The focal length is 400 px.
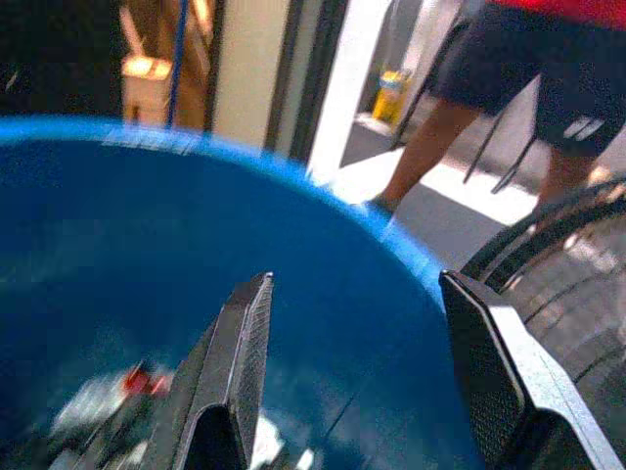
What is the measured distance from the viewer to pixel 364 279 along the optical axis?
22.9cm

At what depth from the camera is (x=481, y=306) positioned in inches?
3.39

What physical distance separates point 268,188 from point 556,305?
0.19 metres

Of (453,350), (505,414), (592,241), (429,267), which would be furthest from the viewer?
(592,241)

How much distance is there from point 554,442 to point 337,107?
1.17 metres

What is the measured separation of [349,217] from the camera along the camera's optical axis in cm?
22.6

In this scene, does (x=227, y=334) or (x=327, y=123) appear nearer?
(x=227, y=334)

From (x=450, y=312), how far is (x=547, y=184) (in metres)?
1.08

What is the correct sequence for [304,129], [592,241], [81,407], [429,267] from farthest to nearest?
[304,129] > [81,407] > [592,241] > [429,267]

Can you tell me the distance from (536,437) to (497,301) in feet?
0.10

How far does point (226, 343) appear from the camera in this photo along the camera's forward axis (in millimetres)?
79

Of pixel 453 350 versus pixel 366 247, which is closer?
pixel 453 350

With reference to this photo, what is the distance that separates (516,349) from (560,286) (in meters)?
0.21

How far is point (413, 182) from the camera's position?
1193mm

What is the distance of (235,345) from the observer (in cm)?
7.8

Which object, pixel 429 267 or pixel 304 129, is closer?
pixel 429 267

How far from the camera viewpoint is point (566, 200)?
0.779ft

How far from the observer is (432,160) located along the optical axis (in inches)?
44.54

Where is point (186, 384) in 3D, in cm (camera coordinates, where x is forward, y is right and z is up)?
(7.1, -2.3, -2.8)

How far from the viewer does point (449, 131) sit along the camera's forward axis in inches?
41.90

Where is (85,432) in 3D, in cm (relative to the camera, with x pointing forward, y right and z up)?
(29.0, -17.0, -14.9)

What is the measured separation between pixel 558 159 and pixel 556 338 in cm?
87.1

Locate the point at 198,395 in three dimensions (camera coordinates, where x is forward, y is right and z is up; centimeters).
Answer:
(6.8, -2.0, -2.8)
